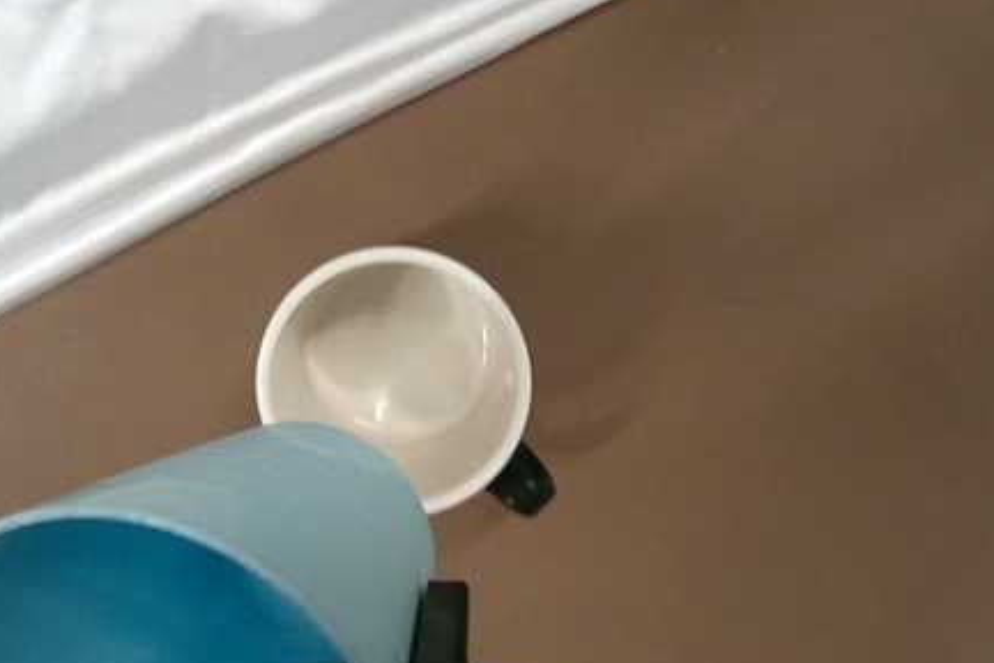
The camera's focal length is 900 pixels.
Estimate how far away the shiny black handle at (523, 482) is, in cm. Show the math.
True size: about 2.2 cm
Opposite edges: (503, 503), (542, 464)
Apparent size = sqrt((542 - 503)^2 + (503 - 464)^2) = 55 px
Depth = focal length * true size / apparent size = 900 * 2.2 / 55 = 36.0 cm
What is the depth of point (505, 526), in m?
0.401
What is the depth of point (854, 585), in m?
0.410
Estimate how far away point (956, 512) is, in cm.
40.8
